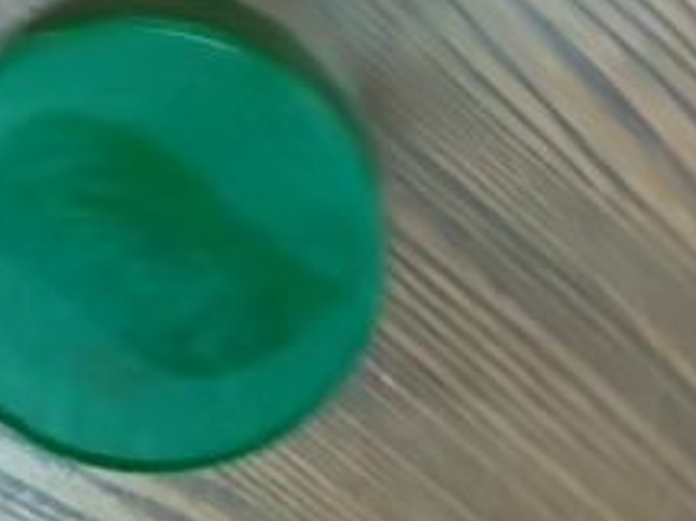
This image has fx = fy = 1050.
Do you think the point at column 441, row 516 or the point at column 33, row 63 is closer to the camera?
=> the point at column 33, row 63
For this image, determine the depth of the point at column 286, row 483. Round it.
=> 10 inches
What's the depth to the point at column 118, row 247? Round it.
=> 5 inches
